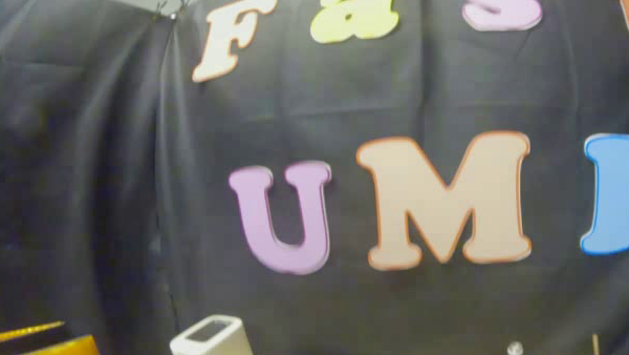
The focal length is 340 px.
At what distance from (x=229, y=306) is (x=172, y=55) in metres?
0.91

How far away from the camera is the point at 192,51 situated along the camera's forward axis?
0.96 m

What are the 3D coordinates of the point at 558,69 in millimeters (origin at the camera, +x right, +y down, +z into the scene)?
(500, -301, 568)

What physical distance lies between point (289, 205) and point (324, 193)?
9.6cm

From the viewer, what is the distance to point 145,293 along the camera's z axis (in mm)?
914

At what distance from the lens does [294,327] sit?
0.83 metres

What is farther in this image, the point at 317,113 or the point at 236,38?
the point at 236,38

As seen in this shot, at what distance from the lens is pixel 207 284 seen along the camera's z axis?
934 millimetres

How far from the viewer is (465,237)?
25.88 inches

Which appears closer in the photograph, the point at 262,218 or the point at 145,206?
the point at 262,218

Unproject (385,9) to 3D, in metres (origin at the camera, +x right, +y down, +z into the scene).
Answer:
(0.134, -0.464, 0.714)

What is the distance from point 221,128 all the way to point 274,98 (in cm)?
17.8

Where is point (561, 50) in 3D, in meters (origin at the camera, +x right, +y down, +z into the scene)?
(0.511, -0.359, 0.562)

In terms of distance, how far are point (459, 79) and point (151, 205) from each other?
949 millimetres

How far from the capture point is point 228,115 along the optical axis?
893mm

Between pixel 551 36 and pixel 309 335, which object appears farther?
pixel 309 335

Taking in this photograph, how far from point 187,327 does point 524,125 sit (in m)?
1.18

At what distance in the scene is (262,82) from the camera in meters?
0.85

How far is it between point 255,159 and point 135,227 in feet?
1.52

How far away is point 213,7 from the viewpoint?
946 mm

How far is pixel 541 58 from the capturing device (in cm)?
58.3
